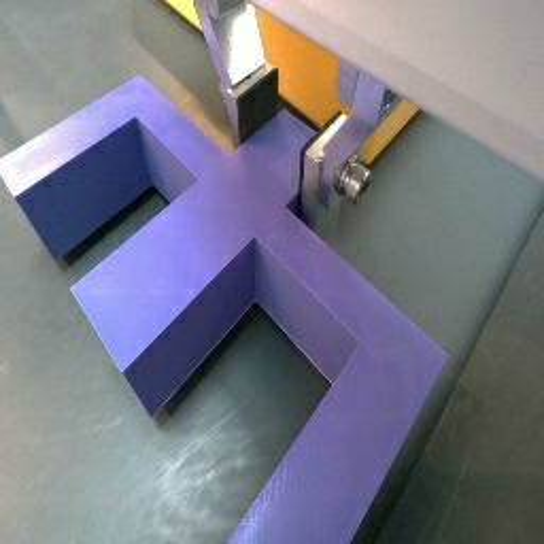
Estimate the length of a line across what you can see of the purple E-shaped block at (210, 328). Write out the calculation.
Physical size ≈ 7.6 cm
Endpoints: (127, 378), (334, 254)
Apparent size = √((334 − 127)² + (378 − 254)²) = 241 px
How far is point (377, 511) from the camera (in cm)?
11.3
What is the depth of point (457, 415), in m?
0.113
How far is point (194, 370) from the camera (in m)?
0.132
